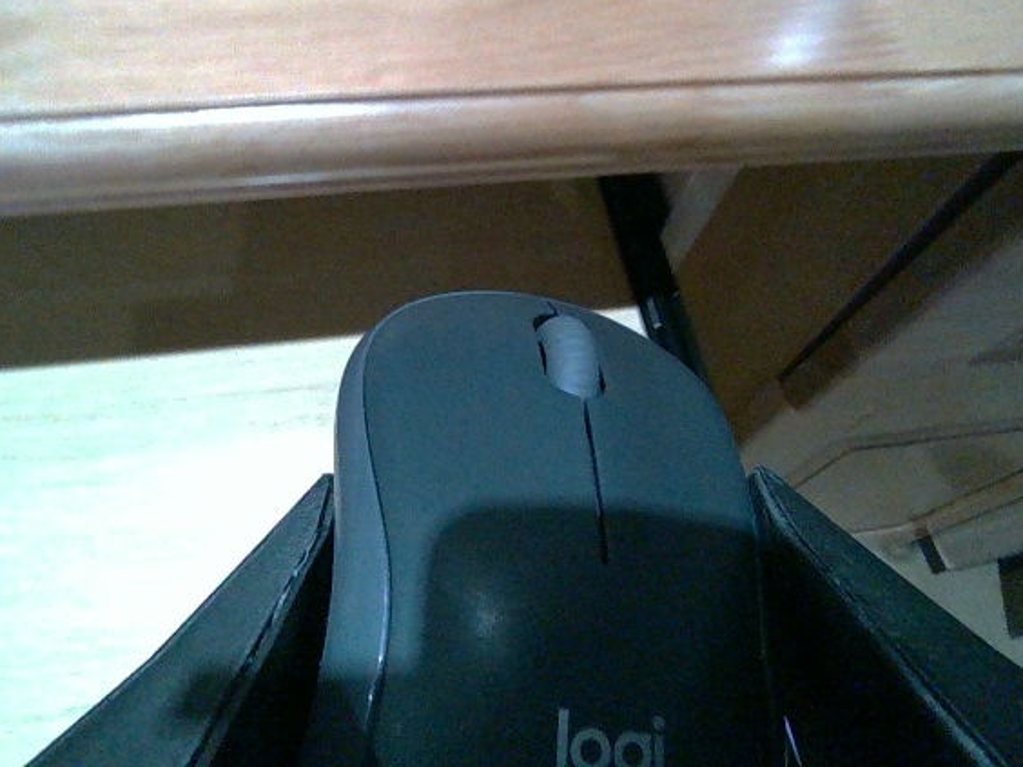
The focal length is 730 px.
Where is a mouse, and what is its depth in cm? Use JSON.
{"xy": [546, 602], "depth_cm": 7.4}
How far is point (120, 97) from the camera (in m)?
0.13
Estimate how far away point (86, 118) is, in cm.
12.7
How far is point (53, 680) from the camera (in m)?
0.15
